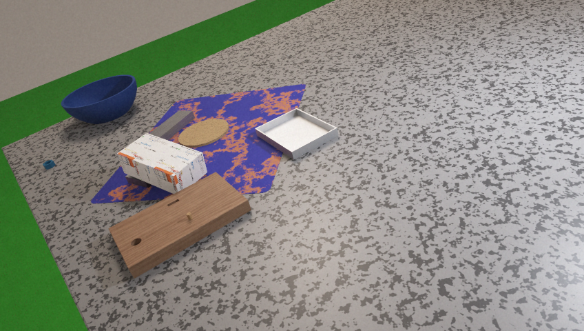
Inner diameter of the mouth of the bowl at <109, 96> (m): 0.140
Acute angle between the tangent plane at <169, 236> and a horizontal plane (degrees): 0
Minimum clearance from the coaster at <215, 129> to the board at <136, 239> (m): 0.117
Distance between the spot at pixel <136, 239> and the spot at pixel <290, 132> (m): 0.279
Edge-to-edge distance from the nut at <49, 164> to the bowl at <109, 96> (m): 0.114
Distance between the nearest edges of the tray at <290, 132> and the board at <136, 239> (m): 0.098
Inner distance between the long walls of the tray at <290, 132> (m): 0.076
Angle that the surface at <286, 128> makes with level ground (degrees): 0
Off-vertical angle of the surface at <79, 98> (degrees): 20
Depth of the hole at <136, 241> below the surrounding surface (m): 0.006
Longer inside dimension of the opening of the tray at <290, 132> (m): 0.104
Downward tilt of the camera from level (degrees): 32
